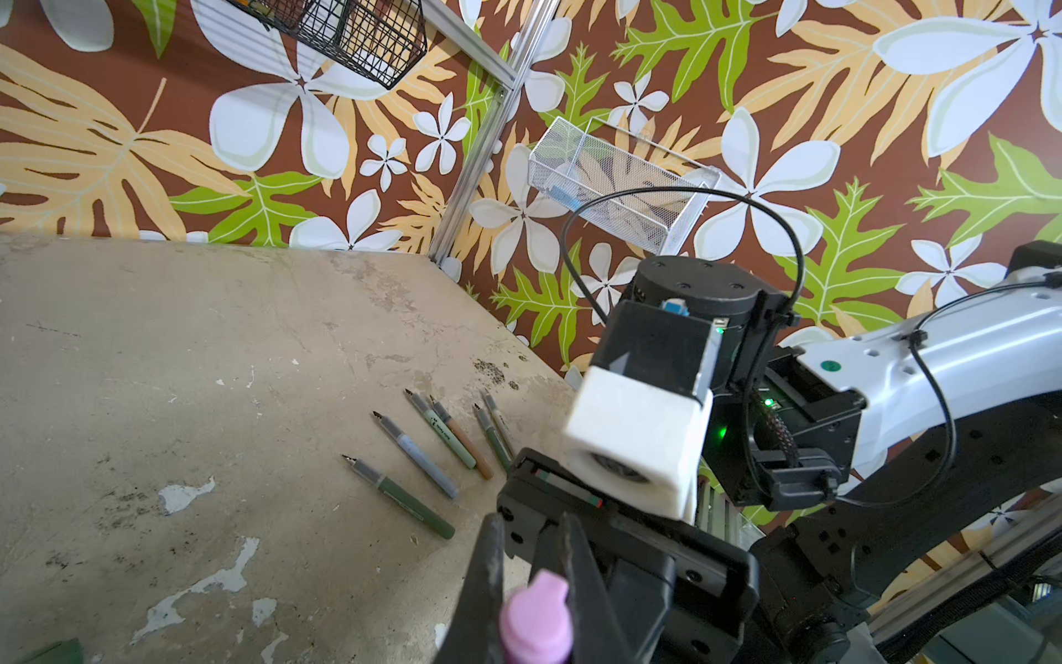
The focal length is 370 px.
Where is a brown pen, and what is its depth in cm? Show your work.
Position in the image: (437, 406)
Edge pixels: (432, 396), (492, 477)
Apparent size = √((492 − 432)² + (477 − 396)²) = 101 px
Physical size ≈ 11.8 cm
Distance = focal length × physical size / apparent size = 370 × 11.8 / 101 = 43.2 cm
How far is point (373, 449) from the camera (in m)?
0.374
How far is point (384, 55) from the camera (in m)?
0.537
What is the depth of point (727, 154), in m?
0.598
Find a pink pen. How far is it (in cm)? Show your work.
Position in the image: (536, 618)
Edge pixels: (500, 616), (570, 616)
Apparent size = 570 − 500 = 70 px
Physical size ≈ 1.2 cm
Distance = focal length × physical size / apparent size = 370 × 1.2 / 70 = 6.3 cm
